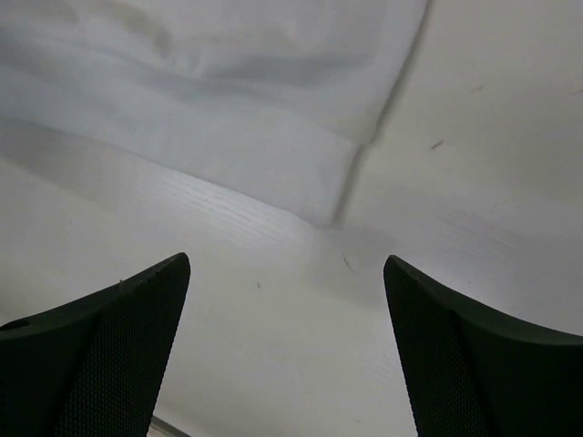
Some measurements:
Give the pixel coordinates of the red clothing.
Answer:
not in the image
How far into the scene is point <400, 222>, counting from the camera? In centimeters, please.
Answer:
23.0
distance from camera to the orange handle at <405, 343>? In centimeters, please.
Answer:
not in the image
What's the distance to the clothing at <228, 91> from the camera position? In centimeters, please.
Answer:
23.1
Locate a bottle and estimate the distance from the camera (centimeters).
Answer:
not in frame
